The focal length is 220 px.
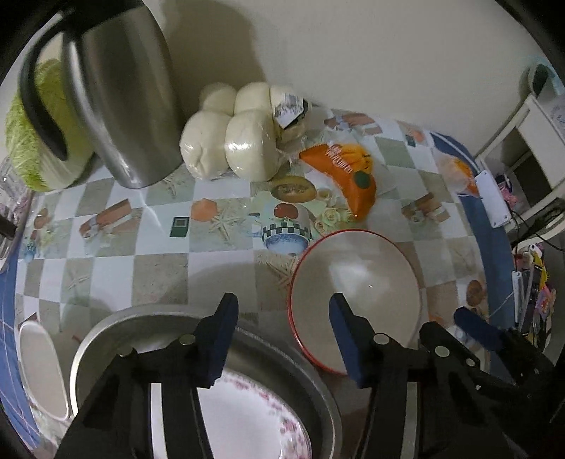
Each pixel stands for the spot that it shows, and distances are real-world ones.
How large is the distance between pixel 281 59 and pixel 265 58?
0.91 inches

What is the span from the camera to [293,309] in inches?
5.62

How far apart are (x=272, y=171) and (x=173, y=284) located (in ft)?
0.517

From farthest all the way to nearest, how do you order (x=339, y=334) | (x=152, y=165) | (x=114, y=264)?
(x=152, y=165), (x=114, y=264), (x=339, y=334)

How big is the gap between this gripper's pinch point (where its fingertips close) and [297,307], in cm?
2.2

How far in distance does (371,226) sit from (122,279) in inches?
11.46

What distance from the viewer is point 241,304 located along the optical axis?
19.5 centimetres

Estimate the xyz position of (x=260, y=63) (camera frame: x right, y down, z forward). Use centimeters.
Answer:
(-3.0, -25.5, 22.9)

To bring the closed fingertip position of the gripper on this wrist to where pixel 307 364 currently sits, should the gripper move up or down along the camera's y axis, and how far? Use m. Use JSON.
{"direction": "down", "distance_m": 0.051}

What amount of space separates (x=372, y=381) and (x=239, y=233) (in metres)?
0.186

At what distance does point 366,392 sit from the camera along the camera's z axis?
17.4 centimetres

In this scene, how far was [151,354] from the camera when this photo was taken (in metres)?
0.070

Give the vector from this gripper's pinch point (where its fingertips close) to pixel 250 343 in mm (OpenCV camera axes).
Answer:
(-21, 34, 6)

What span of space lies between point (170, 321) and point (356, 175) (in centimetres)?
22.3

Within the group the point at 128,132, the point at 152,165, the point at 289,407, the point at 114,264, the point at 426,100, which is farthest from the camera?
the point at 426,100

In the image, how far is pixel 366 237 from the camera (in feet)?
0.553

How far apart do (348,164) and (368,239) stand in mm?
98

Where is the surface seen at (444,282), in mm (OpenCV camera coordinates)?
(216, 53, 225)

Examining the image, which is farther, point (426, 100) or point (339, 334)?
point (426, 100)

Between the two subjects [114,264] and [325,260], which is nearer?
[325,260]

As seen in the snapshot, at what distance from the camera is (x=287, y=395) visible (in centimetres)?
13.1

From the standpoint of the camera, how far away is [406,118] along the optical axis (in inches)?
12.66

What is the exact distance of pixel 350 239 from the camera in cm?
16.8

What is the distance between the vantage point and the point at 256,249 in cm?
21.7

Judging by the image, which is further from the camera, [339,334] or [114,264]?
[114,264]

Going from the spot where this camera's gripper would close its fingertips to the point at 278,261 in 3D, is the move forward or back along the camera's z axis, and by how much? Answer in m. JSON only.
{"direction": "forward", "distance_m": 0.084}

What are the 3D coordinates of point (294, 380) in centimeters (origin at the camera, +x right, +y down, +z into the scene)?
(1.0, 10.1, 13.6)
